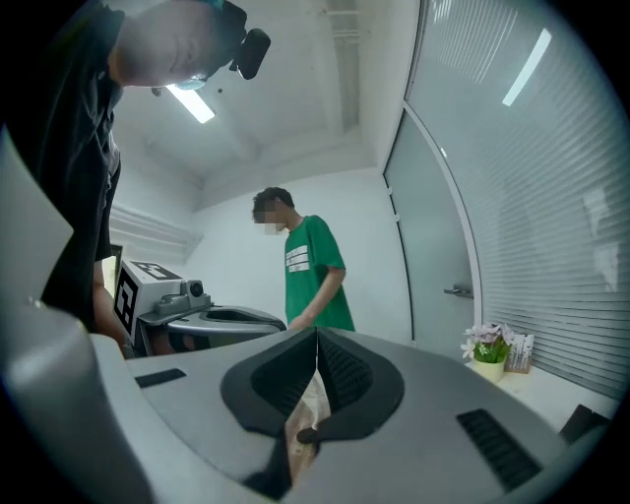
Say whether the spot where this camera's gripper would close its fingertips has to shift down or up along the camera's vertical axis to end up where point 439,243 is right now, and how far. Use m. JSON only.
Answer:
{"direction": "up", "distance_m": 0.103}

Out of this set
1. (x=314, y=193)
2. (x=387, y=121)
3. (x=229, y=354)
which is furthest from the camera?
(x=314, y=193)

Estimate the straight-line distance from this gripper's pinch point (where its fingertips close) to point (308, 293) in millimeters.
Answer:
628

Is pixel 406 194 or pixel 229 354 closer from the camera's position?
pixel 229 354

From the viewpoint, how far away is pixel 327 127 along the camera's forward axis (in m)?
2.105

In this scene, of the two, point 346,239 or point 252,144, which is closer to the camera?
point 346,239

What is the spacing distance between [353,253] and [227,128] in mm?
2432

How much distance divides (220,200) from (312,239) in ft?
7.774

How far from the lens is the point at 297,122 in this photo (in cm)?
194.3

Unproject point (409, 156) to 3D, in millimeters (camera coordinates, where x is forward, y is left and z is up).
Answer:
(1006, -790, 798)

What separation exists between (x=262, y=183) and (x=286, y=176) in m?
0.407

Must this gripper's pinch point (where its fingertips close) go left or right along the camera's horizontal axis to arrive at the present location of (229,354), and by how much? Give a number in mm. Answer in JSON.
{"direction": "left", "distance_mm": 35}

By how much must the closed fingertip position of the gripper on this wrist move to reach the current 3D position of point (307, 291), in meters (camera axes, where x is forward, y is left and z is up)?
(0.610, 0.035, -0.150)

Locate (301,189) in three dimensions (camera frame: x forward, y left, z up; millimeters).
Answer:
(1922, 194, 829)

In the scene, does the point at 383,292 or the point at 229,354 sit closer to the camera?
the point at 229,354

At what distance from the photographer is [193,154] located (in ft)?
6.124

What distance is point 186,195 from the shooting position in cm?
215.5

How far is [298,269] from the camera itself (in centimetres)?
75.3

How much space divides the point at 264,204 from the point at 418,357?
0.881m

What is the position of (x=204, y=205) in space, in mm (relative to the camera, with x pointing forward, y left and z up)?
(2321, 2075, 845)

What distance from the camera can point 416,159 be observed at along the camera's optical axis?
0.929 metres

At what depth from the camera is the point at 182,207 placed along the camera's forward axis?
6.869ft

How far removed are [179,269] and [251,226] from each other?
160.6 centimetres

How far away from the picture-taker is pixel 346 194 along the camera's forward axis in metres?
1.787

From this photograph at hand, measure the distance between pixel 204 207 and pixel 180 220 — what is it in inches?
19.13

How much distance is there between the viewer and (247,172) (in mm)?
2234

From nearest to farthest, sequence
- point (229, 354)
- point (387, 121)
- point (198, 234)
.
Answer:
point (229, 354)
point (387, 121)
point (198, 234)
